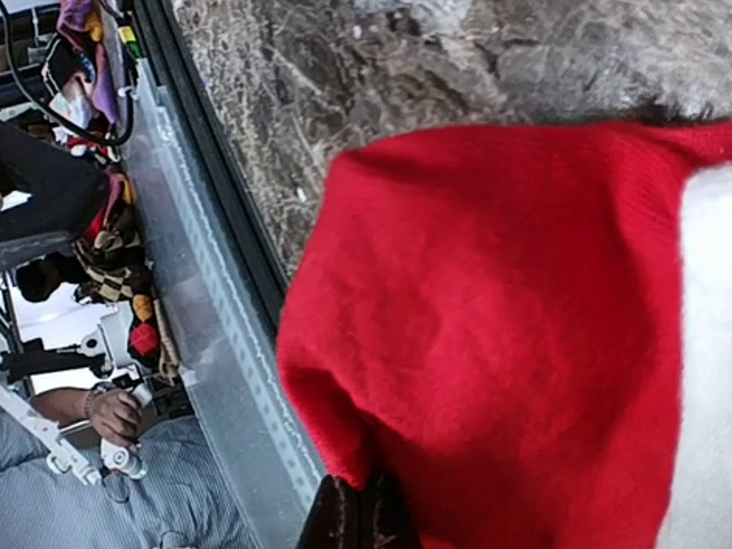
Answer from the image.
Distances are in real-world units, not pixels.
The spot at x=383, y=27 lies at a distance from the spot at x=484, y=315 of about seven centimetres.
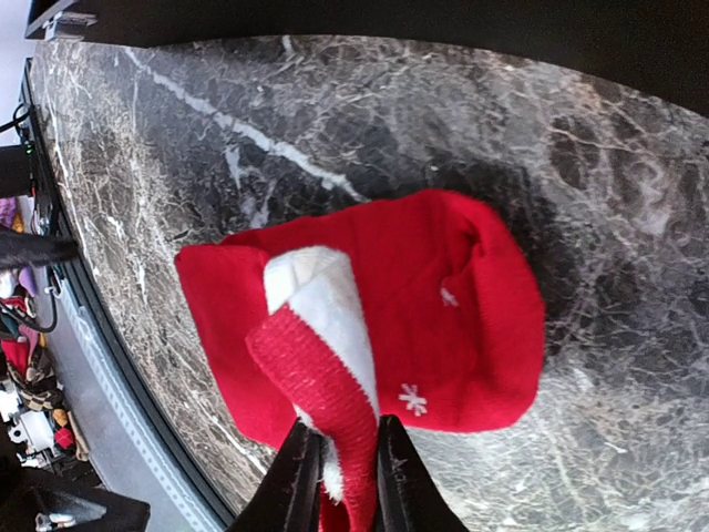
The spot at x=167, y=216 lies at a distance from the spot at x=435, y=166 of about fifteen centimetres.
